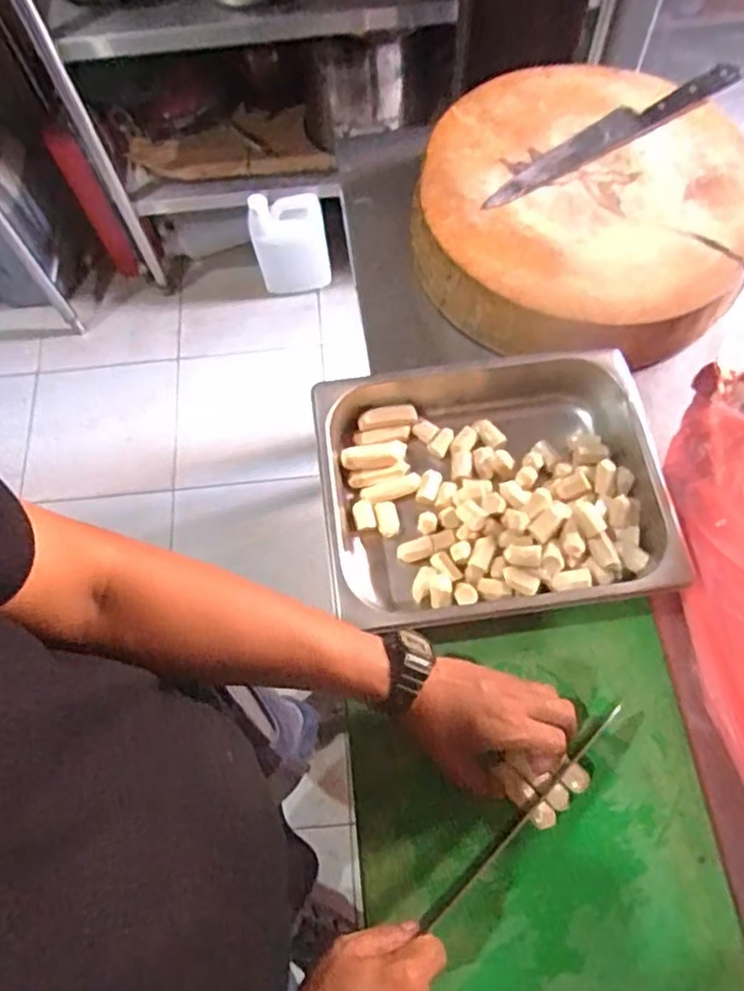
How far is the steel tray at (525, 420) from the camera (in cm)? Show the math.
Edge pixels: (322, 512), (661, 467)
Real size ≈ 34.7 cm
Size in the image = √((661 - 322)² + (512 - 467)²) = 342 px
Focal length ≈ 660 px
Depth = focal length × real size / size in the image = 660 × 34.7 / 342 = 67.0 cm
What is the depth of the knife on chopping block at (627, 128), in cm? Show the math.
Edge pixels: (485, 200), (739, 68)
Real size ≈ 33.4 cm
Size in the image = √((739 - 485)² + (200 - 68)²) = 286 px
Depth = focal length × real size / size in the image = 660 × 33.4 / 286 = 77.1 cm
